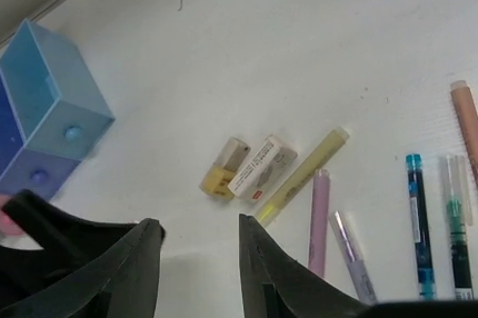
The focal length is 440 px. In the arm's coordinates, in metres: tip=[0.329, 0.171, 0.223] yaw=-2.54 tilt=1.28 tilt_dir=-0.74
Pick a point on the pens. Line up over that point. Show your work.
Pens: at (420, 222)
Going straight down, the gripper lands at: (386, 269)
Error right in the image ≈ 0.028 m
Error up in the image ≈ 0.027 m
Image right, in the arm's axes = (cos(yaw), sin(yaw)) = (cos(-2.54), sin(-2.54)) = (-0.824, -0.566)
Image up, in the arm's axes = (-sin(yaw), cos(yaw)) = (0.566, -0.824)
Move = error right × image right + error up × image up = 0.028 × (-0.824, -0.566) + 0.027 × (0.566, -0.824) = (-0.008, -0.038) m
New position = tip + move = (0.329, 0.171) + (-0.008, -0.038) = (0.321, 0.133) m
Length of the move = √((-0.008)² + (-0.038)²) = 0.039 m
Lined up before the move (within 0.02 m)? 0.039 ≥ 0.02, so no
